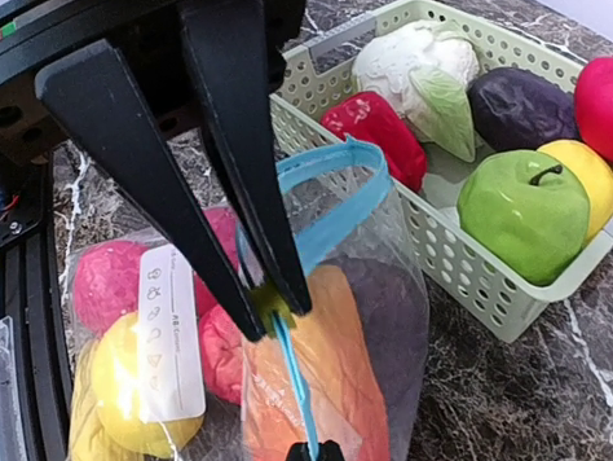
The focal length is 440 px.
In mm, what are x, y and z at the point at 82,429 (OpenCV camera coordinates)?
(-131, 115, 218)

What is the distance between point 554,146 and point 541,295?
0.126 m

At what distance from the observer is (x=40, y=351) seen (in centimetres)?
32.3

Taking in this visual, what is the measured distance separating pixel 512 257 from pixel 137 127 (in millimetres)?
188

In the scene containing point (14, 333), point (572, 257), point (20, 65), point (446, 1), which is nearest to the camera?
point (20, 65)

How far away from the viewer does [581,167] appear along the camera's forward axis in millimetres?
245

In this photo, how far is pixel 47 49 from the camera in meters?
0.080

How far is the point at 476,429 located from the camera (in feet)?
0.771

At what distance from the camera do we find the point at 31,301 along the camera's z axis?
14.14 inches

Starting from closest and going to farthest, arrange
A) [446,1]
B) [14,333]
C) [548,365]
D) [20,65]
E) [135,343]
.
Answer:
[20,65] < [135,343] < [548,365] < [14,333] < [446,1]

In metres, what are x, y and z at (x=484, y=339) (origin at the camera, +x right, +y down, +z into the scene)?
(0.116, 0.071, 0.269)

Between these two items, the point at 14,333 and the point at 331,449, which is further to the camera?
the point at 14,333

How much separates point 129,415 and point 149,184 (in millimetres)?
169

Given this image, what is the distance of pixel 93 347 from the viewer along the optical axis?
0.256 meters

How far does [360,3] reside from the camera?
591 millimetres

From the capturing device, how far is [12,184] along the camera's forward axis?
0.435m

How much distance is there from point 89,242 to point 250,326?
34.9 centimetres

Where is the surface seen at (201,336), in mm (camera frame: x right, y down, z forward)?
(-57, 57, 231)

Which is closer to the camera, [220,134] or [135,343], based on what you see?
[220,134]

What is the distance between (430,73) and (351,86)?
0.105 meters

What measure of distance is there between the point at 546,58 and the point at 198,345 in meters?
0.345

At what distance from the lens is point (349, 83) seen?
1.365ft

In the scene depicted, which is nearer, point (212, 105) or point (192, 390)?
point (212, 105)
